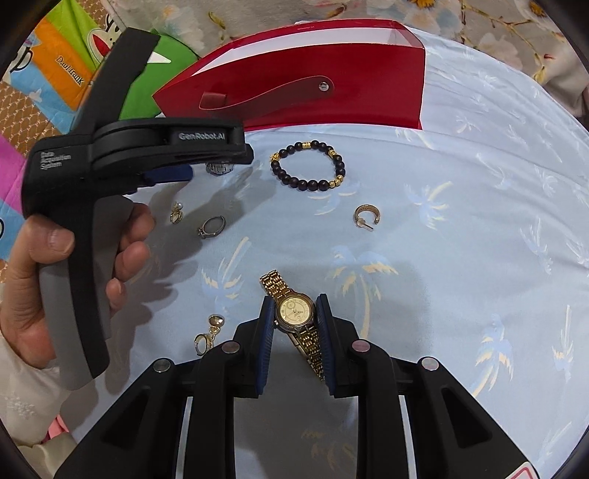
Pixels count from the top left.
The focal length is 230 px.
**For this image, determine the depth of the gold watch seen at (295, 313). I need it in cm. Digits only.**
11.5

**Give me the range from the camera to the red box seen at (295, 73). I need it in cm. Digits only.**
17.7

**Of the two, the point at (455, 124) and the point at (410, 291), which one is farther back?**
point at (455, 124)

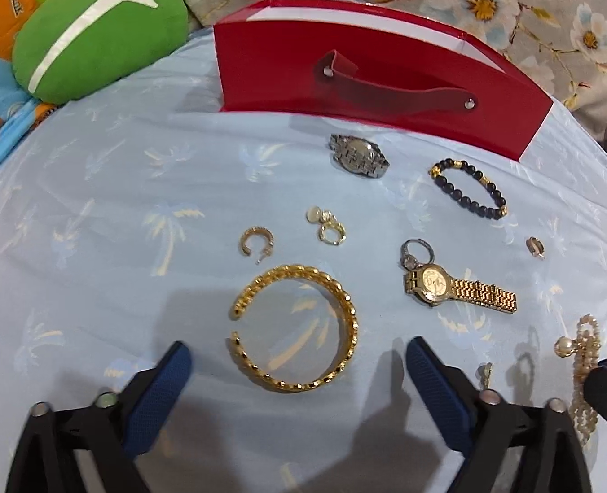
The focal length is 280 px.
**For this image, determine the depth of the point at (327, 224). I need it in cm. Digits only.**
15.9

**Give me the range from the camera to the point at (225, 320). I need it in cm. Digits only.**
12.4

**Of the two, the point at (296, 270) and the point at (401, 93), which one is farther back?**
point at (401, 93)

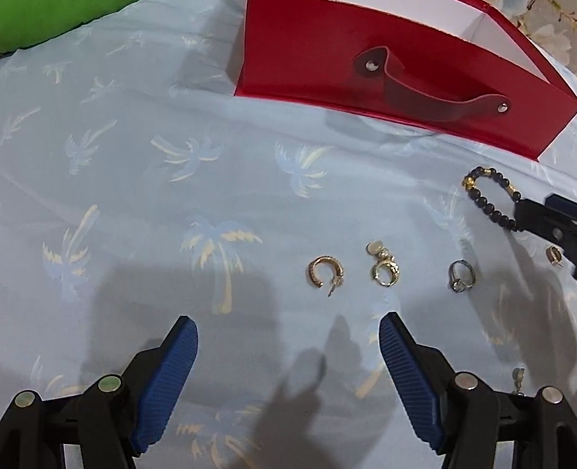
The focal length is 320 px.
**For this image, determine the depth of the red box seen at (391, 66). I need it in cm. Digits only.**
19.4

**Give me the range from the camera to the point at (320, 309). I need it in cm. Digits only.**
15.9

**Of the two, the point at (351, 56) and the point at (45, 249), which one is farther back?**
point at (351, 56)

